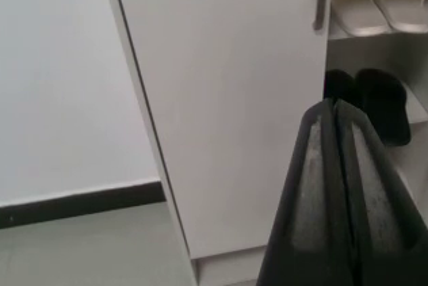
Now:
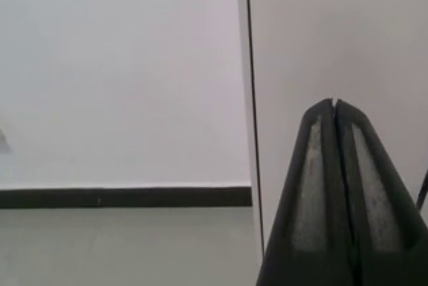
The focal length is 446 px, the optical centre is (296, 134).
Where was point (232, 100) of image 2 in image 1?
[134, 95]
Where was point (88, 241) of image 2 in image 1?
[5, 262]
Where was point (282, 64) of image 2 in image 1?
[160, 42]
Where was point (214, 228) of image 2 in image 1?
[138, 226]
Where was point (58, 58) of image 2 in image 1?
out of view
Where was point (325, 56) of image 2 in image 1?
[200, 30]
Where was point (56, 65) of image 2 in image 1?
out of view
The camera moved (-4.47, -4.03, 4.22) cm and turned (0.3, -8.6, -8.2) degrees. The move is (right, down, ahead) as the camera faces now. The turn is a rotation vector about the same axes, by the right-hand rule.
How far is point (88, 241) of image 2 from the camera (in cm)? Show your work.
Match in image 1: (5, 262)
Lens distortion: small
Corrected for the turn = (5, 262) rotated by (-0.3, 8.6, 8.2) degrees = (78, 219)
Disparity in y = 219 - 241 = -22 px
Pixels from centre = 219 - 134 = 85 px
Depth = (focal length · move down - pixels from centre · move ahead) / disparity = (446 · (-4.03) - 85 · 4.22) / (-22) = (-1797.38 - 358.7) / (-22) = -2156.08 / (-22) = 98.0 cm
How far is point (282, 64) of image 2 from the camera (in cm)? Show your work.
Match in image 1: (160, 42)
Lens distortion: small
Corrected for the turn = (160, 42) rotated by (-0.3, 8.6, 8.2) degrees = (244, 34)
Disparity in x = 244 - 282 = -38 px
Pixels from centre = 244 - 296 = -52 px
Depth = (focal length · move right - pixels from centre · move ahead) / disparity = (446 · (-4.47) - (-52) · 4.22) / (-38) = (-1993.62 - (-219.44)) / (-38) = -1774.18 / (-38) = 46.7 cm
